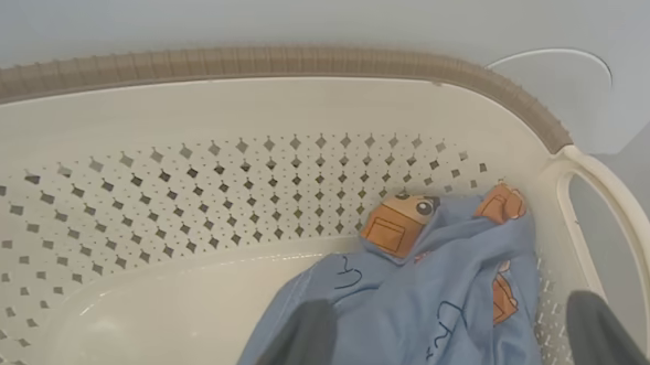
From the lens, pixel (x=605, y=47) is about 11 in away.
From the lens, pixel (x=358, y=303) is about 13 in away.
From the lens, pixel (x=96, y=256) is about 14 in away.
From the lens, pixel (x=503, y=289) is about 10 in away.
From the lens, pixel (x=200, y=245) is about 15 in away.
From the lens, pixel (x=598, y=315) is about 3 in away.
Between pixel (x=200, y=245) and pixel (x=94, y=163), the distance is 4 in.
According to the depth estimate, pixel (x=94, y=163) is 12 in from the camera.
